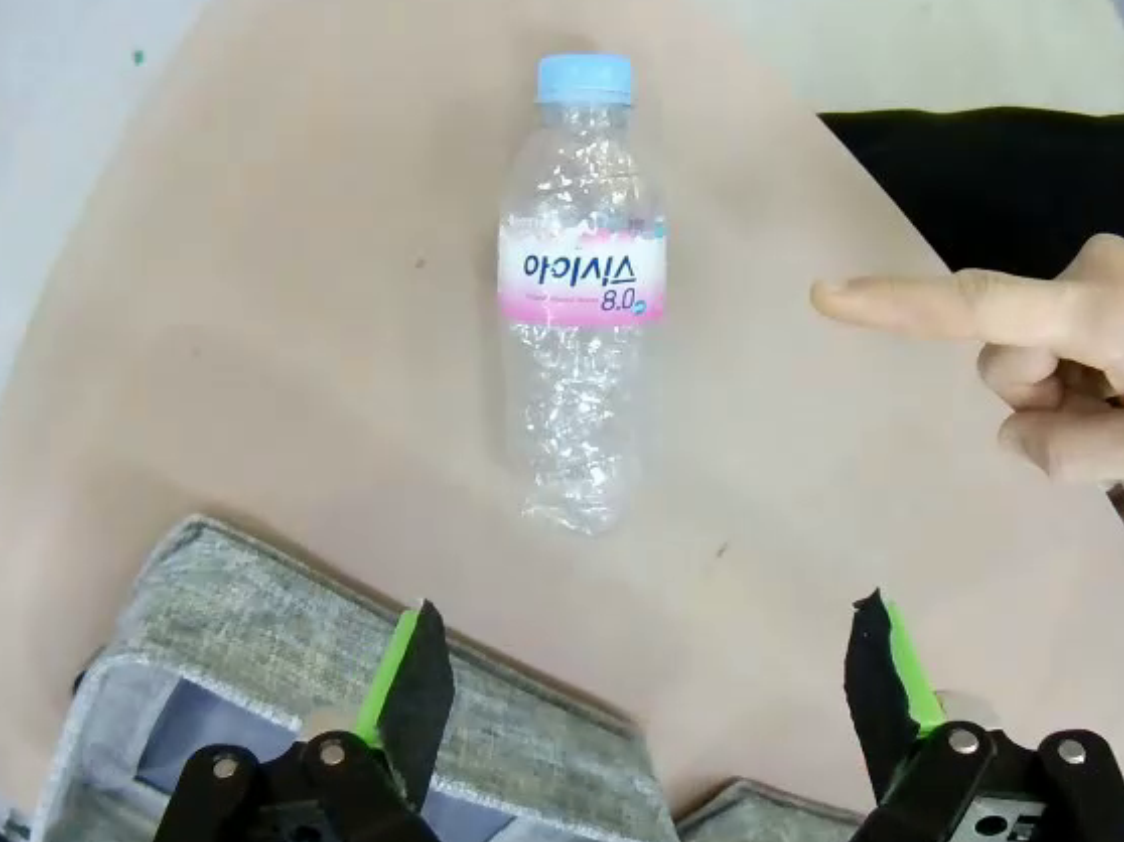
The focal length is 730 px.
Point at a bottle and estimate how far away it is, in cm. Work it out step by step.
Position in the image: (581, 313)
Edges: (496, 293), (665, 293)
Size in the image = 665 − 496 = 169 px
Real size ≈ 5.7 cm
Depth = focal length × real size / size in the image = 730 × 5.7 / 169 = 24.6 cm
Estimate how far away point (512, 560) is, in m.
0.322
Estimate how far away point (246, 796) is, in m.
0.085
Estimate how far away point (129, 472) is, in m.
0.269
